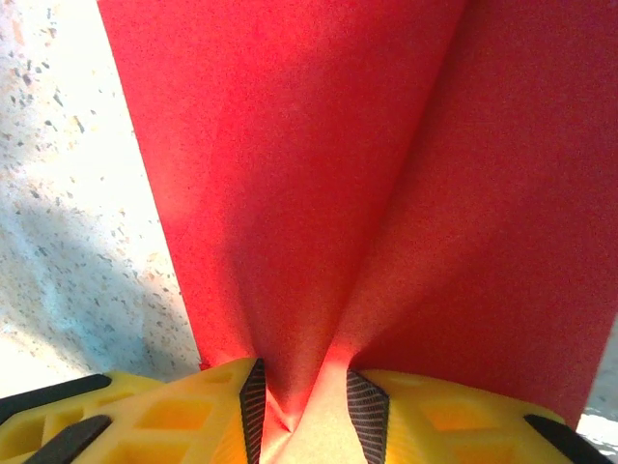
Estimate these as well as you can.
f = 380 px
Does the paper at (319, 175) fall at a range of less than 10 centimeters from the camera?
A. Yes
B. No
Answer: A
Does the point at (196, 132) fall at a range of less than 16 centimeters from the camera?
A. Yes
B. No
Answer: A
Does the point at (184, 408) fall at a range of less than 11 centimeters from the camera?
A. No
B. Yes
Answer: B
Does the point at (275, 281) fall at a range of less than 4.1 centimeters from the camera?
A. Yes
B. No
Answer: B
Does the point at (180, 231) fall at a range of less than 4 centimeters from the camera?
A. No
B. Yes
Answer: A
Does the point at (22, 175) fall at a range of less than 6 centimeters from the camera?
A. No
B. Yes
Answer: A
